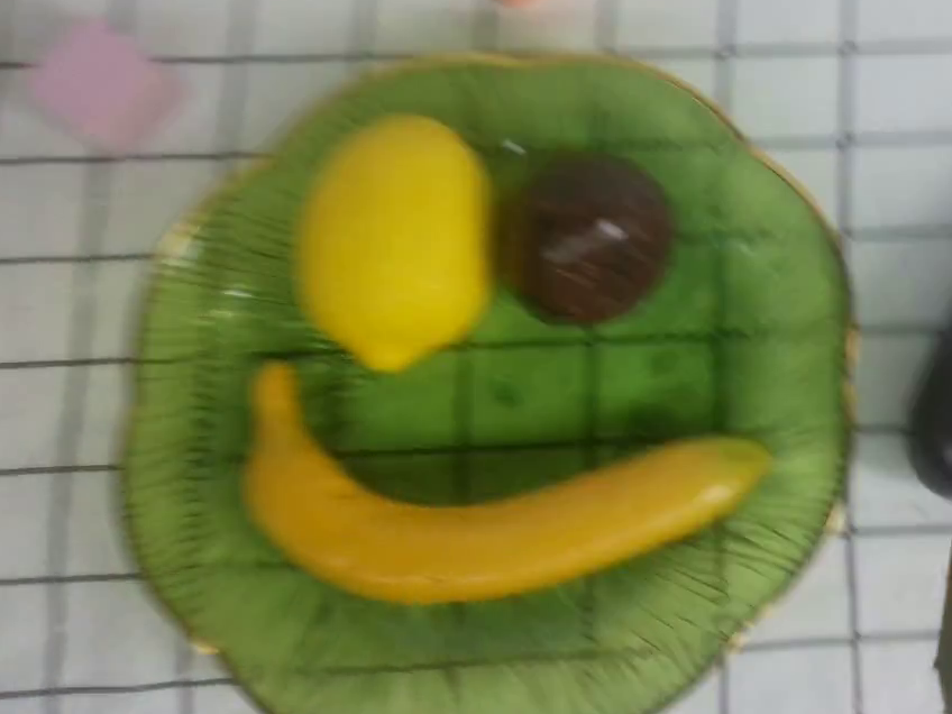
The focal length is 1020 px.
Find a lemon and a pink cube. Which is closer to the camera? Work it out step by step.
Lemon: pixel (395, 271), depth: about 31.1 cm
Pink cube: pixel (106, 91), depth: about 37.7 cm
Comparison: 31.1 < 37.7
Closer: lemon
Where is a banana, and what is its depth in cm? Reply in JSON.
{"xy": [400, 551], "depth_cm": 32.1}
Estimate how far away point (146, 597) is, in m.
0.376
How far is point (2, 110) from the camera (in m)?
0.405
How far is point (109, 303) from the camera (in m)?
0.392
